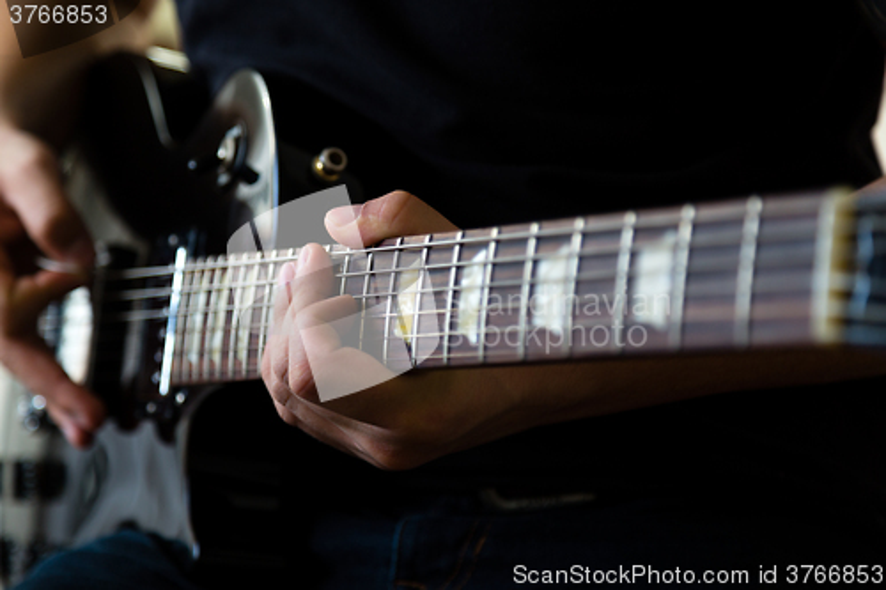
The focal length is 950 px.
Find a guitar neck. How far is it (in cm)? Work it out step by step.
Pixel: (553, 289)
Edge pixels: (170, 321), (878, 284)
Size in pixels = sqrt((878 - 170)^2 + (321 - 284)^2) = 709 px
Actual size: about 25.0 cm
Depth = focal length * actual size / size in pixels = 950 * 25.0 / 709 = 33.5 cm
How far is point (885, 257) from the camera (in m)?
0.278
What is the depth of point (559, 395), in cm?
45.9
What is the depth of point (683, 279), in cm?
31.0
